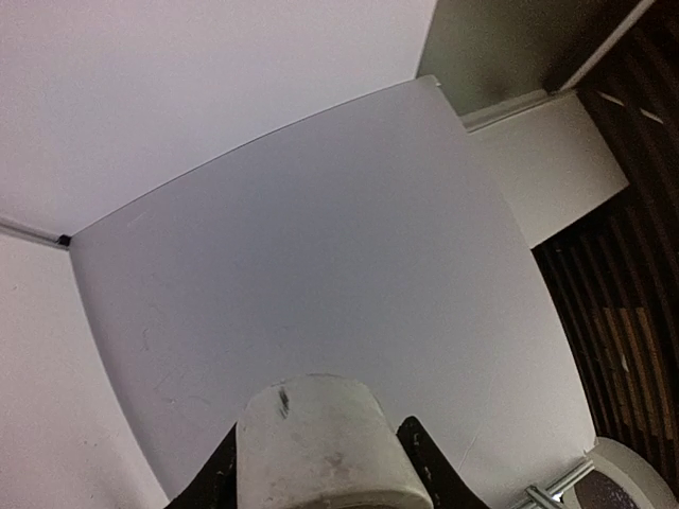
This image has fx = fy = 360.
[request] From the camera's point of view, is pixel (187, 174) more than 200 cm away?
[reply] no
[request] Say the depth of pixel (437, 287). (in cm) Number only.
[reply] 71.4
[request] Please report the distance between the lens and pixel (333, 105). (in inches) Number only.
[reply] 30.8
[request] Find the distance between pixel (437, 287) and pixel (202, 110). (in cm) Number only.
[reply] 57.0
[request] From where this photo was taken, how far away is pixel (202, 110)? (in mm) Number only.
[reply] 591
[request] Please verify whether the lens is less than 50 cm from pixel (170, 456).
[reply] no
